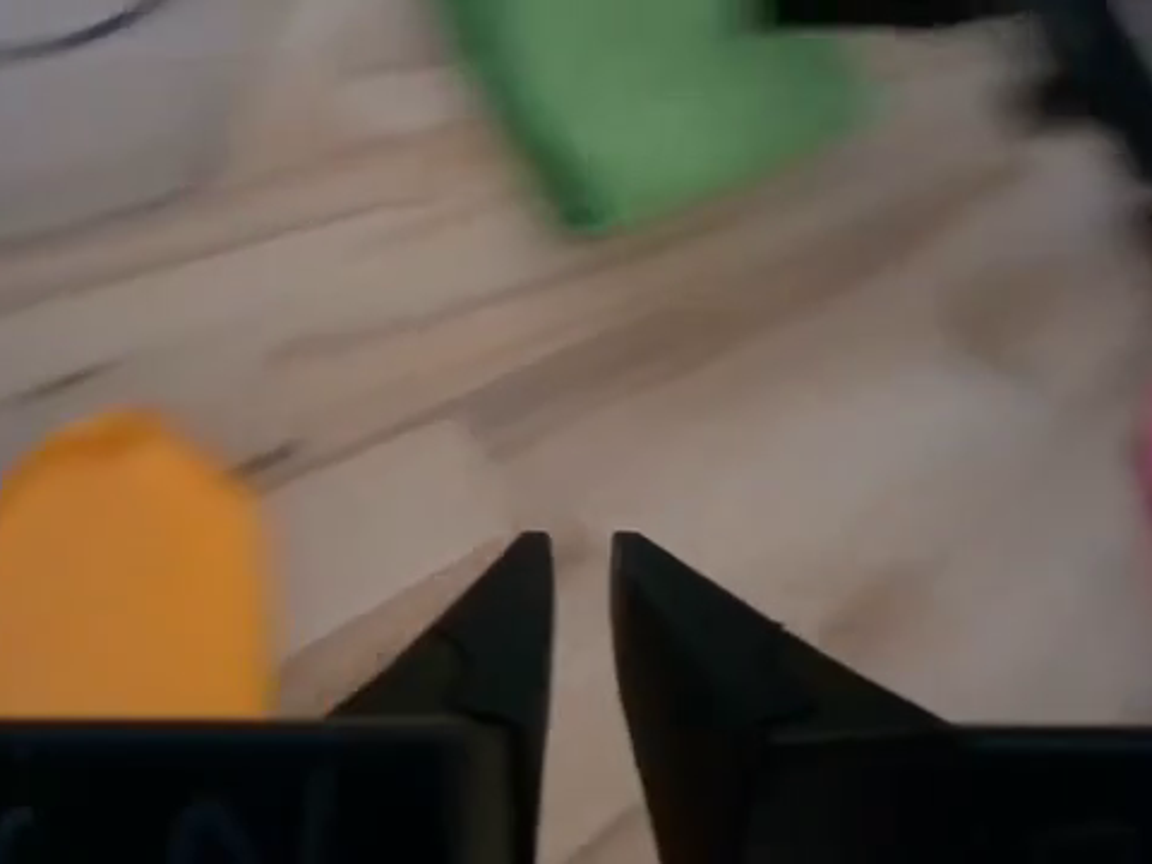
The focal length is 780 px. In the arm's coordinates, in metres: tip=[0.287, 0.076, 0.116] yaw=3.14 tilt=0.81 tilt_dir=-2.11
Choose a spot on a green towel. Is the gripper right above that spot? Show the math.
Green towel: pixel (658, 99)
Going straight down, the gripper lands at: (343, 637)
Offset right in the image ≈ 0.105 m
Offset up in the image ≈ 0.207 m
Image right, in the arm's axes = (cos(yaw), sin(yaw)) = (cos(3.14), sin(3.14)) = (-1.000, 0.002)
Image up, in the arm's axes = (-sin(yaw), cos(yaw)) = (-0.002, -1.000)
Move = offset right × image right + offset up × image up = 0.105 × (-1.000, 0.002) + 0.207 × (-0.002, -1.000) = (-0.105, -0.207) m
Target = tip + move = (0.287, 0.076) + (-0.105, -0.207) = (0.182, -0.131) m
Distance to move = √((-0.105)² + (-0.207)²) = 0.232 m
Lined up (within 0.02 m)? 0.232 ≥ 0.02, so no
